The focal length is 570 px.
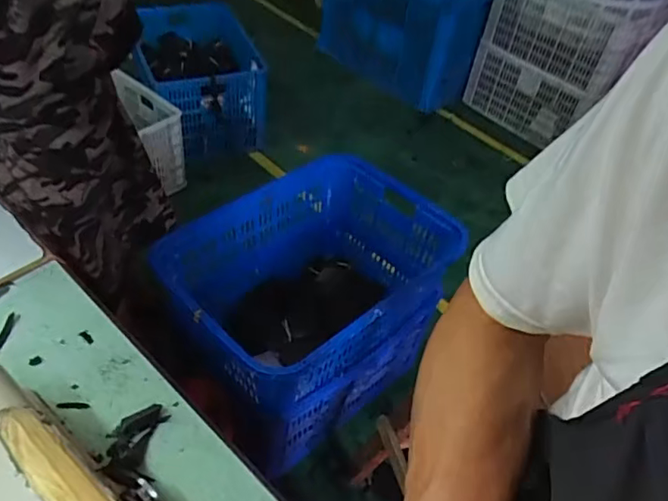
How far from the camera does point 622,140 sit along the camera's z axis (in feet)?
0.853

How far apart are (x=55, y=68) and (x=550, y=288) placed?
2.332 feet

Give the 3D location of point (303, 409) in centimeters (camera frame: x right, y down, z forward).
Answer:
(-6.5, 33.5, 118.0)

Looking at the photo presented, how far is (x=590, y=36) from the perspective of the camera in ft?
5.789

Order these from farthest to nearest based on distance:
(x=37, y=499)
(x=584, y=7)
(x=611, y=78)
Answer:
(x=611, y=78), (x=584, y=7), (x=37, y=499)

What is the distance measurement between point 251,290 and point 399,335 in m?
0.409

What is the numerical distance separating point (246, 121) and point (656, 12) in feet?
4.208

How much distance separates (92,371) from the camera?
25.61 inches

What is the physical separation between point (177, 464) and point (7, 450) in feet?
0.615

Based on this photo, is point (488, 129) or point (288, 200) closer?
point (288, 200)

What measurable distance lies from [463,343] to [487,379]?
1.12 inches

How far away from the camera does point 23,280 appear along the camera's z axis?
0.724 m

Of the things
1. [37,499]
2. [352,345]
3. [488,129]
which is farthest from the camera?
[488,129]

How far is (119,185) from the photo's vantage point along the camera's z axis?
3.575ft

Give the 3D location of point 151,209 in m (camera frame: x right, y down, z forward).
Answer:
(-0.374, -0.084, 1.165)

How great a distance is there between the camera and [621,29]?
1722 millimetres

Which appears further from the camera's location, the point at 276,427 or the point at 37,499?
the point at 276,427

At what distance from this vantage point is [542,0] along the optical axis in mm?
1714

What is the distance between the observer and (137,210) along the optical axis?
3.769ft

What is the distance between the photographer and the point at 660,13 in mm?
1719

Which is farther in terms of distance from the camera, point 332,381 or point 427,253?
point 427,253

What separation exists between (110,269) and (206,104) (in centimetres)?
92.7

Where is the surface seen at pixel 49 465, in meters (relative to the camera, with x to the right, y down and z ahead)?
(-0.227, 0.172, 0.436)
